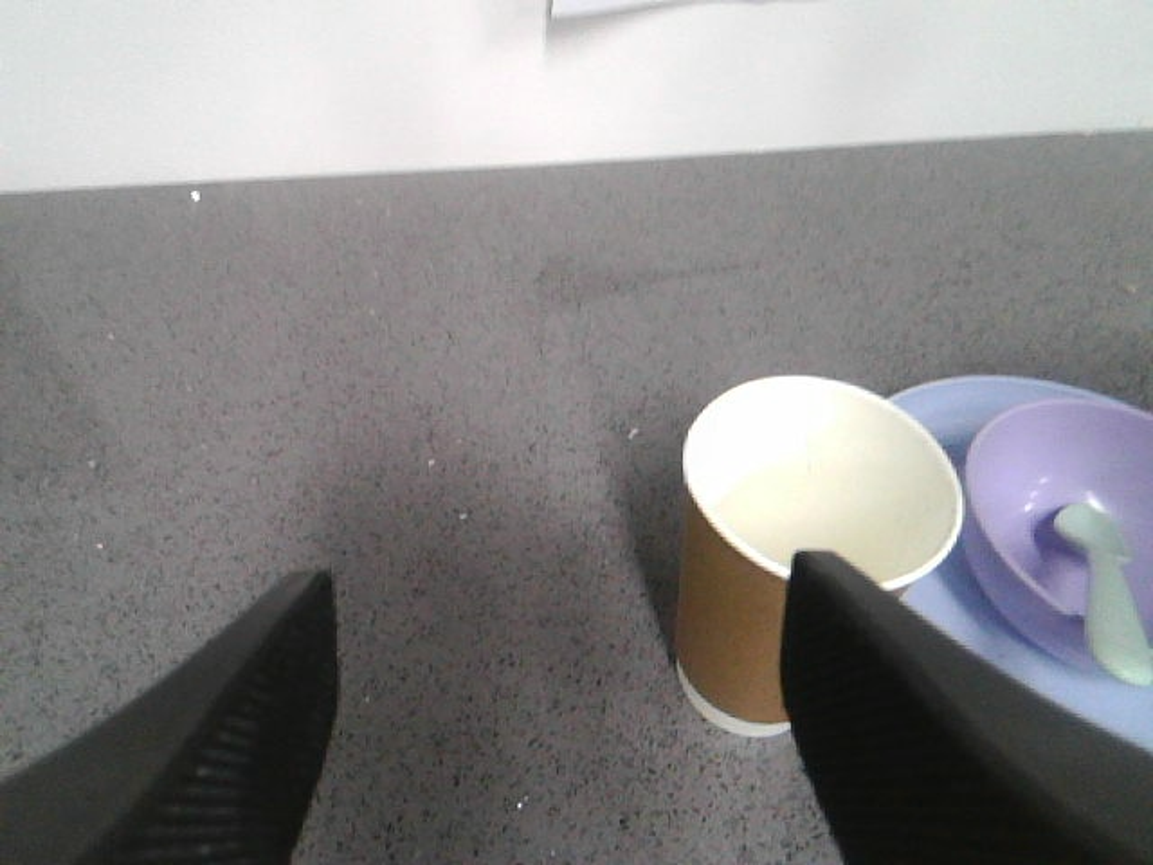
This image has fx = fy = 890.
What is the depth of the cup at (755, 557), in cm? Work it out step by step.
Real size ≈ 12.5 cm
Opposite edges: (676, 643), (895, 406)
Size in the image = sqrt((895 - 676)^2 + (643 - 406)^2) = 323 px
Depth = focal length * real size / size in the image = 890 * 12.5 / 323 = 34.4 cm
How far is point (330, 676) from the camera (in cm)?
10.9
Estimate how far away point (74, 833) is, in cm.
6.2
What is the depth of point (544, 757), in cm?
34.5
